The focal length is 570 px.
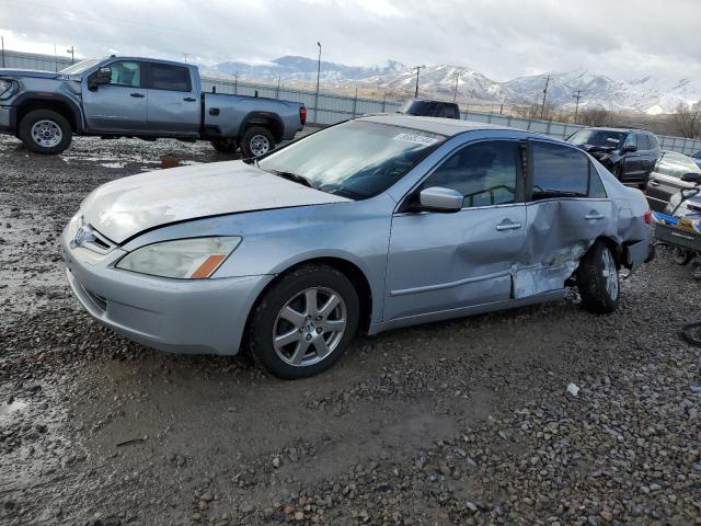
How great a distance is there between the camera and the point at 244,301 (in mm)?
2977

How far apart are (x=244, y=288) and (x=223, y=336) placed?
0.94ft

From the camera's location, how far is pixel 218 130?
1225 centimetres

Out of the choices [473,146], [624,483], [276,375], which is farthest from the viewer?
[473,146]

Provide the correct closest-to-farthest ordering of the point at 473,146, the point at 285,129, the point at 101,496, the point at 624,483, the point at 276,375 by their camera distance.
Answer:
the point at 101,496, the point at 624,483, the point at 276,375, the point at 473,146, the point at 285,129

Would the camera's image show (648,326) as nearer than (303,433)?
No

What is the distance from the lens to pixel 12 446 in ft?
8.46

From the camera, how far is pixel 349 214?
3.38 metres

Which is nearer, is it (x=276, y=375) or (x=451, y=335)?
(x=276, y=375)

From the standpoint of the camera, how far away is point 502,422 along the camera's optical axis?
10.5 feet

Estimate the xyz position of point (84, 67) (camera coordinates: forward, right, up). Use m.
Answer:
(11.02, -5.17, 3.80)

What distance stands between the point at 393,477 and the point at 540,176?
2755 mm

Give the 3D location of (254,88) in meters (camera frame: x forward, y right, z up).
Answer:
(29.02, -4.91, 8.95)

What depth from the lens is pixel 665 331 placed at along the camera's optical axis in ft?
16.1

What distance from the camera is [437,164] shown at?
3781mm

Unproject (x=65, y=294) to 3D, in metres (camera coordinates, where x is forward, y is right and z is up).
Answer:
(4.25, -2.14, -0.23)

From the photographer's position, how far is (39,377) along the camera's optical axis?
10.2 feet

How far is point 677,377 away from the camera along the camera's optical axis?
402 centimetres

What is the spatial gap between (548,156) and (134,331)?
11.1 feet

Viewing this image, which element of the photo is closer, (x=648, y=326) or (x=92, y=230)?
(x=92, y=230)

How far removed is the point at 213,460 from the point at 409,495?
920 millimetres

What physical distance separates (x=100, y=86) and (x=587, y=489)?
1107 centimetres

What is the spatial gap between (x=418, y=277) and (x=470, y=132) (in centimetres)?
121
